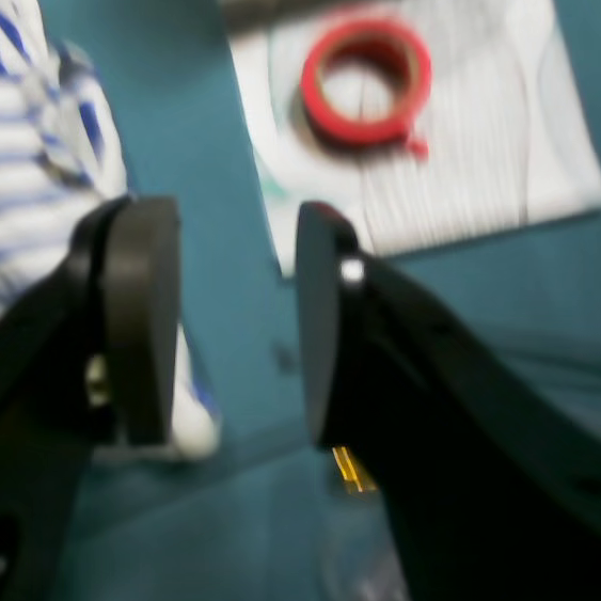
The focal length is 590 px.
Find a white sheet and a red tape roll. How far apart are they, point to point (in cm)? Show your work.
White sheet: pixel (422, 124), depth ≈ 22.0 cm
Red tape roll: pixel (364, 82), depth ≈ 22.2 cm
Gap in the image plane ≈ 2.7 cm
Depth gap = 22.2 − 22.0 = 0.2 cm
Distance = √(gap in the image plane² + depth gap²) = √(2.7² + 0.2²) = 2.7 cm
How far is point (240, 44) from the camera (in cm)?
23.1
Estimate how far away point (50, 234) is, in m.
0.216
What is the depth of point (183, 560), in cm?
21.8
